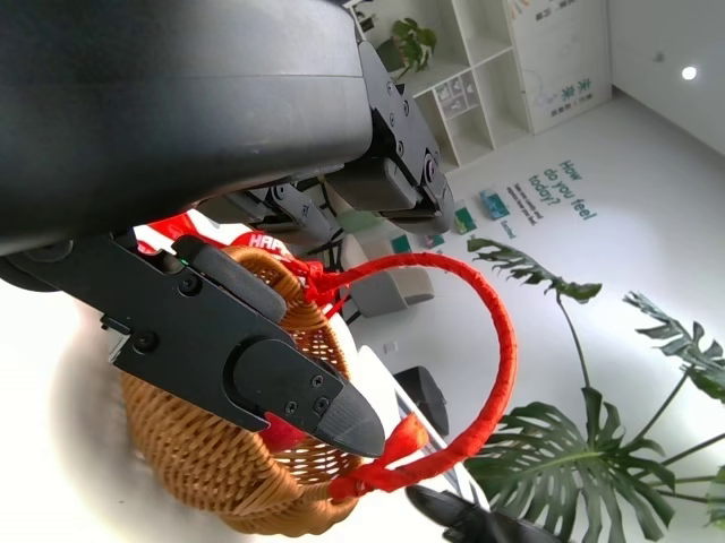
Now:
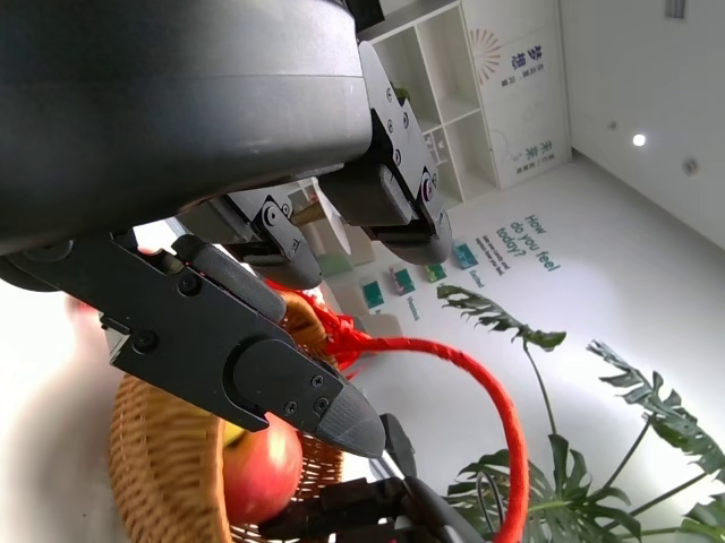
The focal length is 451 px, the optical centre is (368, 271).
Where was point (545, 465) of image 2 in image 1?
[577, 417]
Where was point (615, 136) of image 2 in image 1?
[662, 69]
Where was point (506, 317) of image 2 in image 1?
[539, 269]
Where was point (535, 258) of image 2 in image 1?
[569, 206]
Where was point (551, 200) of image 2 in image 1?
[588, 144]
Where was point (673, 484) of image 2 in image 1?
[710, 435]
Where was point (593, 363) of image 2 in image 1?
[629, 314]
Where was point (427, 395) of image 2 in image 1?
[458, 347]
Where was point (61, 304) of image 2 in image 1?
hidden
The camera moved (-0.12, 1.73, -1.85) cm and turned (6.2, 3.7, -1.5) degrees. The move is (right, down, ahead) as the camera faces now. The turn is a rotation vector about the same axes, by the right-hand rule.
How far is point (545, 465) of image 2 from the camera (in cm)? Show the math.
Same point in image 1: (577, 417)
Lens distortion: small
Corrected for the turn = (577, 417) rotated by (-6.2, -3.7, 1.5) degrees = (546, 473)
Shift in y = 473 - 465 = 8 px, too small to triangulate
Depth ~ 246.5 cm
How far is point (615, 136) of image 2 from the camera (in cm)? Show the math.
Same point in image 1: (662, 69)
Lens distortion: small
Corrected for the turn = (662, 69) rotated by (-6.2, -3.7, 1.5) degrees = (616, 138)
Shift in y = 138 - 136 = 2 px, too small to triangulate
Depth ~ 339.9 cm
